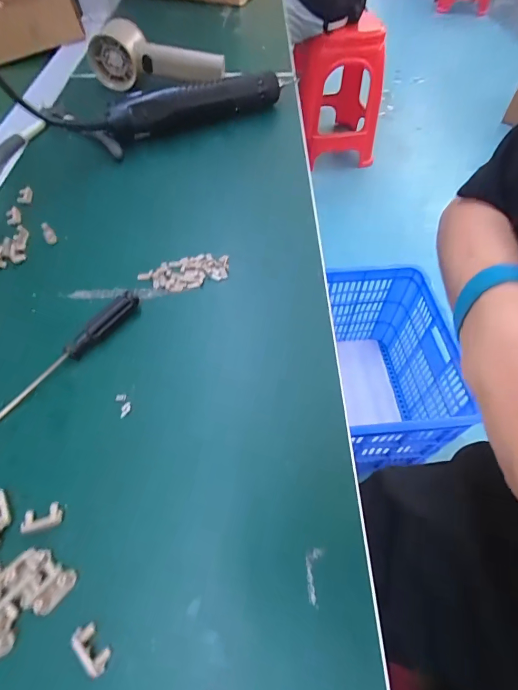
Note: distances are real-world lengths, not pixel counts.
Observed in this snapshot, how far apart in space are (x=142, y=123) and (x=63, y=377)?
28.0cm

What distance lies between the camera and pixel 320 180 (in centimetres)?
161.6

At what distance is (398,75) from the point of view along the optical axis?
2.008m

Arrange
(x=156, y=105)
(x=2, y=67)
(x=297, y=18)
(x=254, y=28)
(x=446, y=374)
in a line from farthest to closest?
(x=297, y=18) > (x=446, y=374) > (x=254, y=28) > (x=2, y=67) > (x=156, y=105)

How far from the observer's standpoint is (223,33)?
545mm

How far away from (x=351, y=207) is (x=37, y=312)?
1.708 metres

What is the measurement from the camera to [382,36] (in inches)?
49.43

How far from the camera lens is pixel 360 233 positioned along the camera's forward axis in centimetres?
183.7

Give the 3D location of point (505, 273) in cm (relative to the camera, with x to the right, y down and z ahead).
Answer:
(13.8, -4.0, 20.3)

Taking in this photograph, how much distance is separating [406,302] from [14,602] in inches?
36.69

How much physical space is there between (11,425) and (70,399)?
3.4 cm

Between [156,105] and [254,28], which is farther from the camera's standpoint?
[254,28]

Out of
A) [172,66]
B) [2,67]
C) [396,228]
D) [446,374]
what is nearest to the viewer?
[172,66]

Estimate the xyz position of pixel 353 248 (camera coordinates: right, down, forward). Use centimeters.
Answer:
(49.1, -50.2, 188.0)

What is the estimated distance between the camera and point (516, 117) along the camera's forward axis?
5.560 feet

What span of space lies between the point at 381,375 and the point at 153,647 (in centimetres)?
91.5

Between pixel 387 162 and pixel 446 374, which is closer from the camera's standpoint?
pixel 446 374

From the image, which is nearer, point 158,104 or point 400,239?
point 158,104

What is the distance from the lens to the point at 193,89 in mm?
381

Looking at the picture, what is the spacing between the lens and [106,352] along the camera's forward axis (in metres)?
0.257

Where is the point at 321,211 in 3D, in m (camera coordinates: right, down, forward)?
(0.301, -0.638, 1.728)

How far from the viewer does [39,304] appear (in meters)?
0.272

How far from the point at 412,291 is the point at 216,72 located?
661mm
